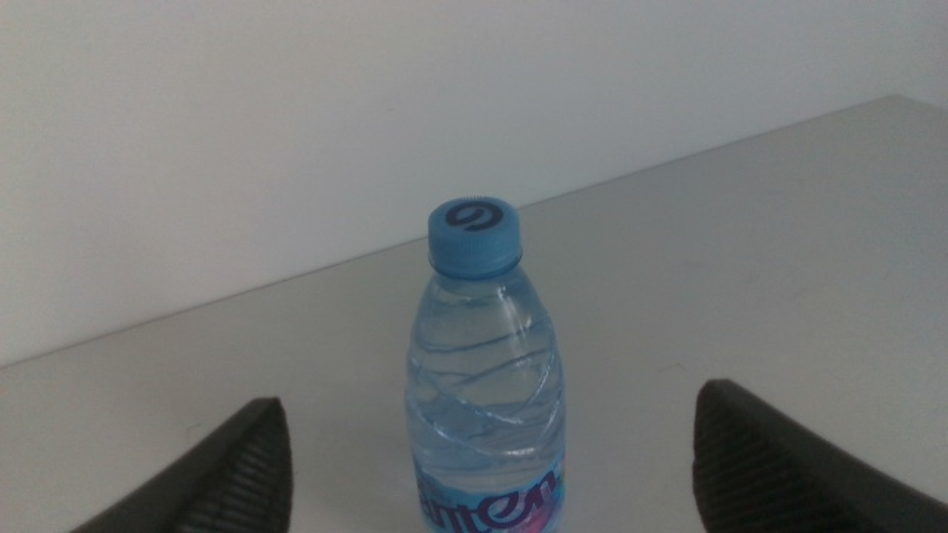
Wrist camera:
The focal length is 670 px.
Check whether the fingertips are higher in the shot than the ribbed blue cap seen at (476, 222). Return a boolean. False.
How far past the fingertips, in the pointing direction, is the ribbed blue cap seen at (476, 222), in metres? The ribbed blue cap seen at (476, 222) is 0.116 metres ahead.
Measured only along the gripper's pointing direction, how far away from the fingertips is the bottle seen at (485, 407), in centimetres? 11.0 centimetres in the pointing direction.
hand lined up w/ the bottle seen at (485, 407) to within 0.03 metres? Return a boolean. false
